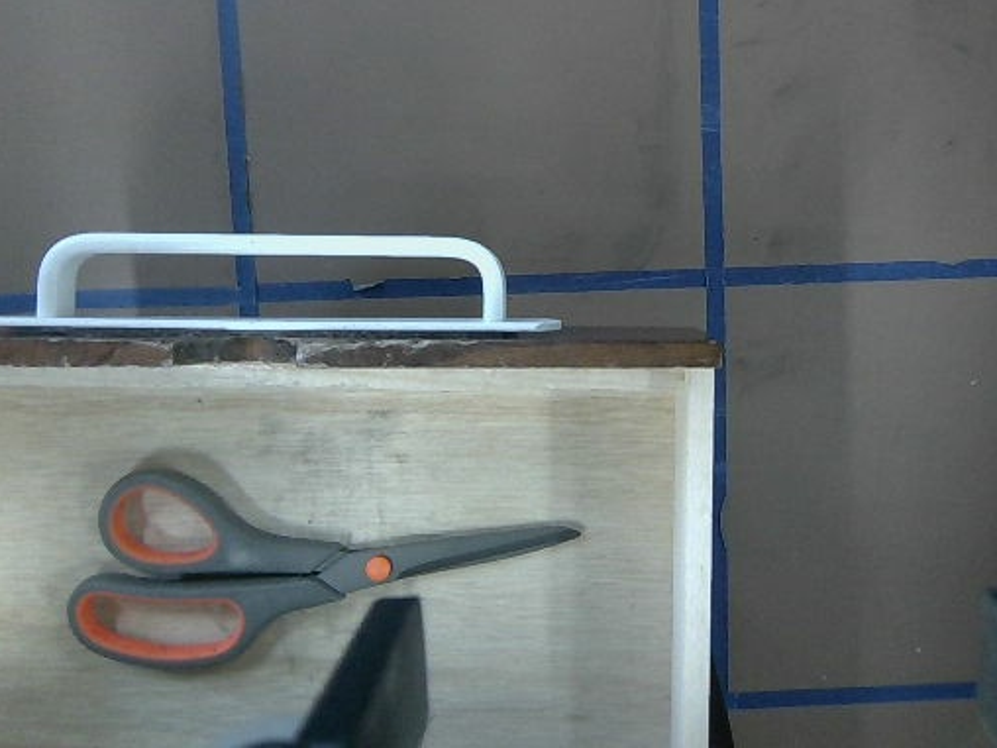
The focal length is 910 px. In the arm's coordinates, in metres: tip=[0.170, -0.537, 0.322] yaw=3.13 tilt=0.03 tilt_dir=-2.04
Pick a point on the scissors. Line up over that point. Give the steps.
Scissors: pixel (232, 576)
Going straight down, the gripper lands at: (650, 387)
Offset right in the image ≈ -0.168 m
Offset up in the image ≈ -0.071 m
Image right, in the arm's axes = (cos(yaw), sin(yaw)) = (cos(3.13), sin(3.13)) = (-1.000, 0.012)
Image up, in the arm's axes = (-sin(yaw), cos(yaw)) = (-0.012, -1.000)
Move = offset right × image right + offset up × image up = -0.168 × (-1.000, 0.012) + (-0.071) × (-0.012, -1.000) = (0.169, 0.069) m
Target = tip + move = (0.170, -0.537) + (0.169, 0.069) = (0.339, -0.468) m
Distance to move = √(0.169² + 0.069²) = 0.183 m
Lined up before the move (within 0.02 m)? 0.183 ≥ 0.02, so no
